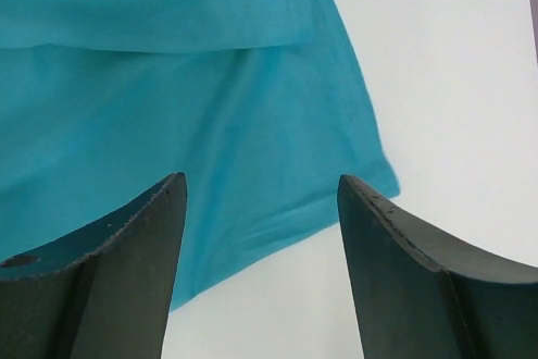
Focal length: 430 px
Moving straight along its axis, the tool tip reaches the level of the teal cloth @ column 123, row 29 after 16.2 cm.
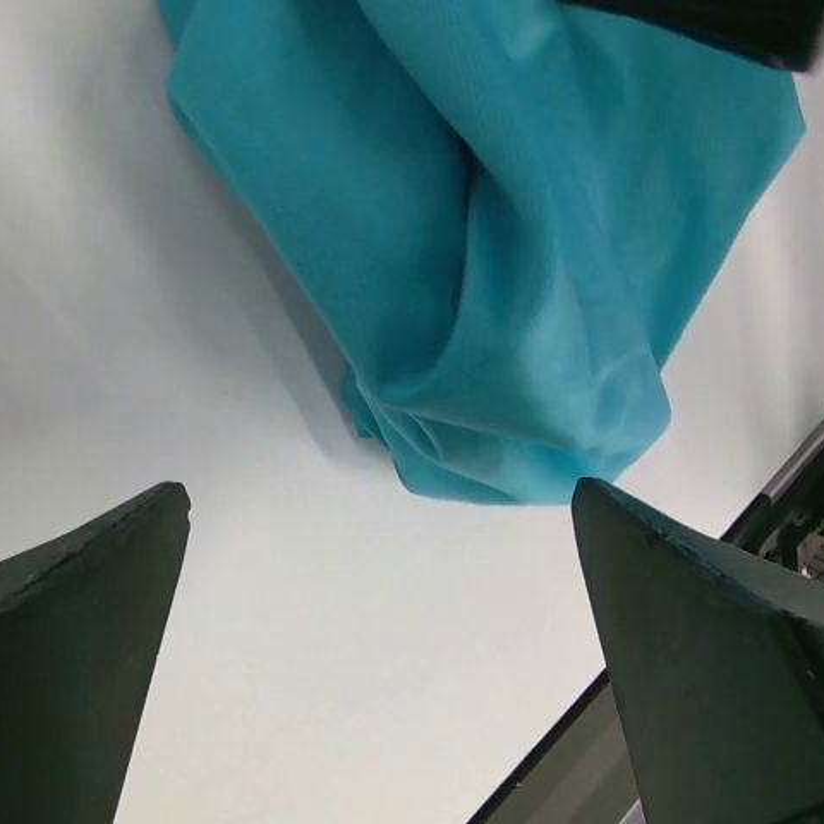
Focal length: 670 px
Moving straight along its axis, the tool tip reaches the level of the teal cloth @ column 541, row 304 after 3.3 cm.
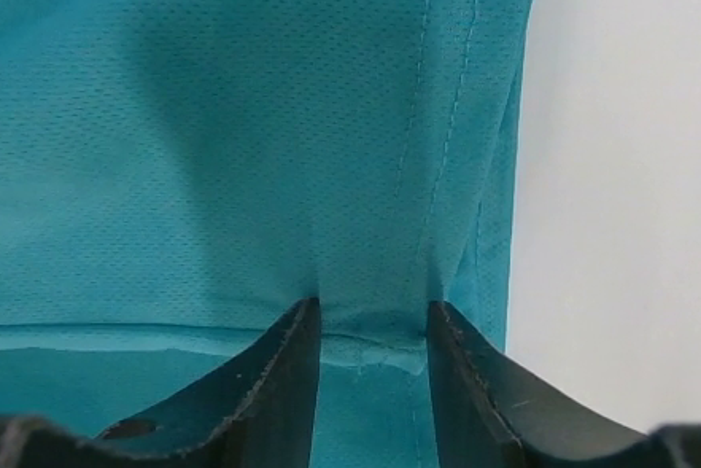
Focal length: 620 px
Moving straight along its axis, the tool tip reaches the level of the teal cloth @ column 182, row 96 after 2.1 cm.
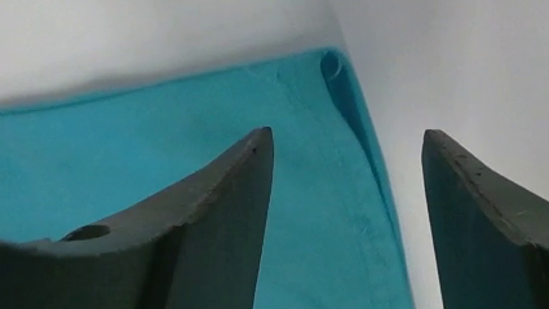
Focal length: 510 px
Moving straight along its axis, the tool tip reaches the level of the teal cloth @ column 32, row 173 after 3.3 cm.
